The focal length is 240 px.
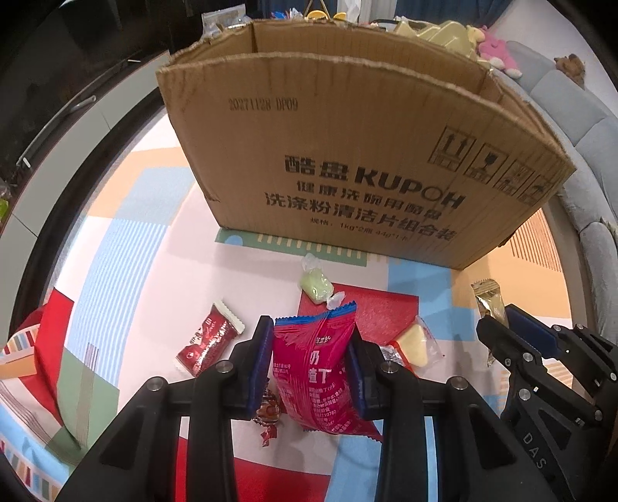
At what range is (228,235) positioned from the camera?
20.5 centimetres

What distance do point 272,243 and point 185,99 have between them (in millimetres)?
137

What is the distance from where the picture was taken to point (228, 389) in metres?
0.068

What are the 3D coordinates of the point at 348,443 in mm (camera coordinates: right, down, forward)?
(31, 130, 133)

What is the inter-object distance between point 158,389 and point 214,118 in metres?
0.119

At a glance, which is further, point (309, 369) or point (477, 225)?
point (477, 225)

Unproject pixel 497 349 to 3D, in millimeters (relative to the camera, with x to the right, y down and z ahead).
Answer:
(109, 50, 96)

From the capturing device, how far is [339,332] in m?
0.093

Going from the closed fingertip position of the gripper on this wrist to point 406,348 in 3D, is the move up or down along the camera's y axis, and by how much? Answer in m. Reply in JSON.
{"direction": "down", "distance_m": 0.027}

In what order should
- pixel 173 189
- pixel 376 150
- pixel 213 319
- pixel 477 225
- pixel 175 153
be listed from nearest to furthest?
pixel 376 150
pixel 477 225
pixel 213 319
pixel 173 189
pixel 175 153

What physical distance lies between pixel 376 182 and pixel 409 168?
0.021 meters

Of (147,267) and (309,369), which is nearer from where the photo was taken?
(309,369)

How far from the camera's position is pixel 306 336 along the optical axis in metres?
0.098

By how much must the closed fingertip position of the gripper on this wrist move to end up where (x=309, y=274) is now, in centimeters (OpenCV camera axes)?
(0.3, -2.6, 5.1)

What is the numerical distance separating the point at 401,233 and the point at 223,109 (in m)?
0.136

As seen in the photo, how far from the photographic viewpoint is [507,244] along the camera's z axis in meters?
0.208

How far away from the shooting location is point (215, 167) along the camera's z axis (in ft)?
0.425

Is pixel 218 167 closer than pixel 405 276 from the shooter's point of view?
Yes

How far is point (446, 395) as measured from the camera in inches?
2.41

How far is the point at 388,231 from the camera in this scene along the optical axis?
15.9 cm

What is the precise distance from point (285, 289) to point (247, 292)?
0.099 feet

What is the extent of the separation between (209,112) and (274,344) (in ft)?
0.378

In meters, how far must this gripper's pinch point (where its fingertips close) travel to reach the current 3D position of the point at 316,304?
0.046

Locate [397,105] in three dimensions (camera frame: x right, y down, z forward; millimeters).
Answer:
(36, -62, 75)

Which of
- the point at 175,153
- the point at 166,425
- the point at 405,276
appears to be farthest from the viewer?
the point at 175,153

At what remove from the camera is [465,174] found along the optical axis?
95 millimetres

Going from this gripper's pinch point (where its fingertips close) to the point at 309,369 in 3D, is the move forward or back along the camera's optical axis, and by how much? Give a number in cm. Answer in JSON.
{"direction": "back", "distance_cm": 4.1}
